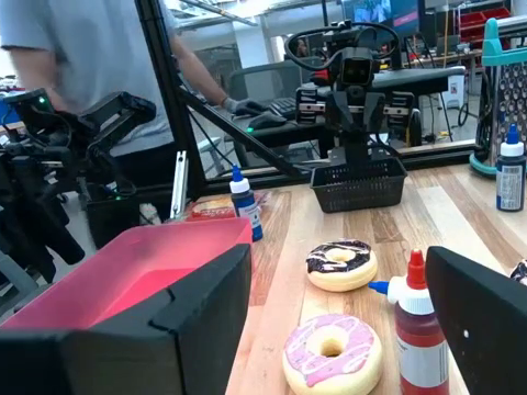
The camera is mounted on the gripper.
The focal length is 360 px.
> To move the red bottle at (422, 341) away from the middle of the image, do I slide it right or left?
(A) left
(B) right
(B) right
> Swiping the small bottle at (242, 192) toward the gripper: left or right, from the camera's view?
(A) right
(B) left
(A) right
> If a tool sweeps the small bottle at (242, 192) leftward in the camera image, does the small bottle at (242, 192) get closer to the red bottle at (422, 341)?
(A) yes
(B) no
(B) no
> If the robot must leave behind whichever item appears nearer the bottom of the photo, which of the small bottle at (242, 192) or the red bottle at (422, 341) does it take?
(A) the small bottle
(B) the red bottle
(A) the small bottle
